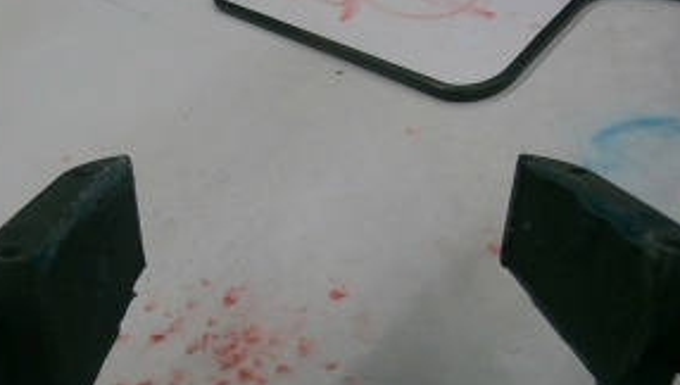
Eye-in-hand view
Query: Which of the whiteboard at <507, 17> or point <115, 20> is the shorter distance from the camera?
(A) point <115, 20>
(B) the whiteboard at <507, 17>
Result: B
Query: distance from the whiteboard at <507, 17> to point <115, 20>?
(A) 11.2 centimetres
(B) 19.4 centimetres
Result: B
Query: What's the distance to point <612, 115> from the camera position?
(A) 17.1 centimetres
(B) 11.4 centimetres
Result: A
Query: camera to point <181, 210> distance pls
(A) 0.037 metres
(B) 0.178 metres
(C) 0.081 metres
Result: B
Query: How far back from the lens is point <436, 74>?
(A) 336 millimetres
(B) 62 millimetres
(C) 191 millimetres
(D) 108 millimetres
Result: C
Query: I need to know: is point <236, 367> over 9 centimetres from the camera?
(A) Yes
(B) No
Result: A
